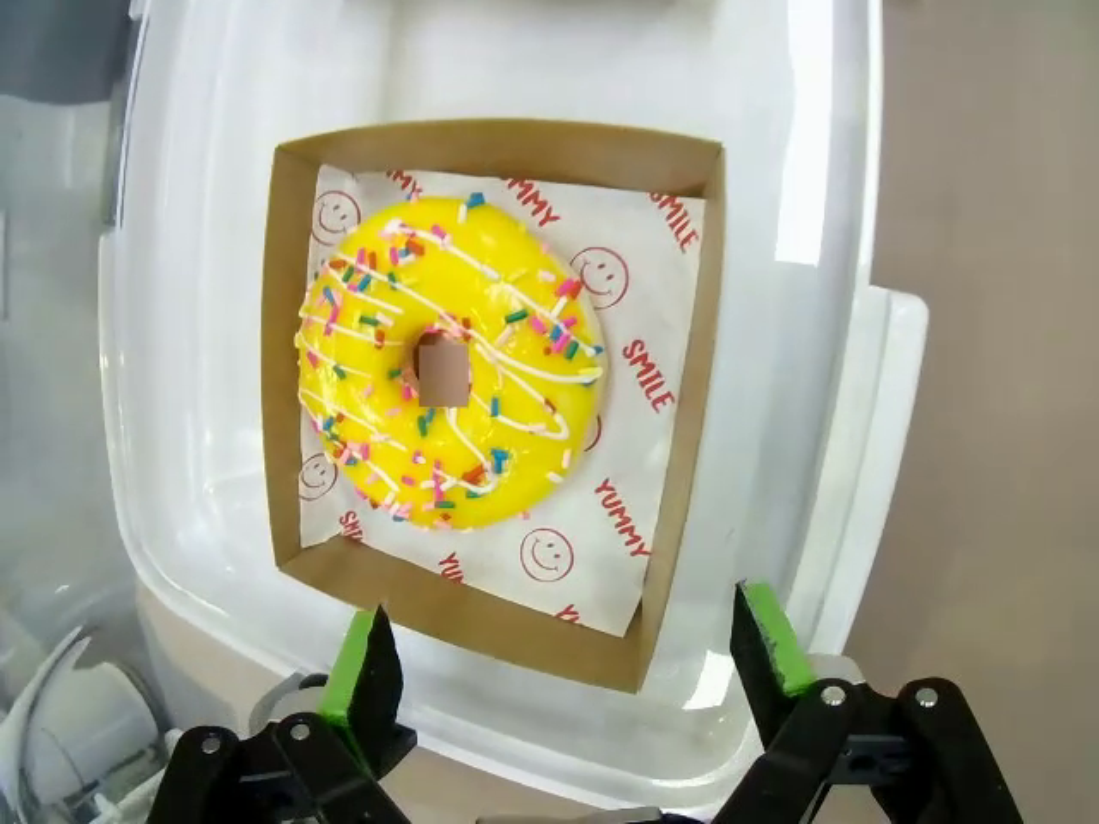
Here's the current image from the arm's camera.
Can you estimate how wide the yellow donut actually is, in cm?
8.6
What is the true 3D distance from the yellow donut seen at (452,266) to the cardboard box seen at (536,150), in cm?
3.8
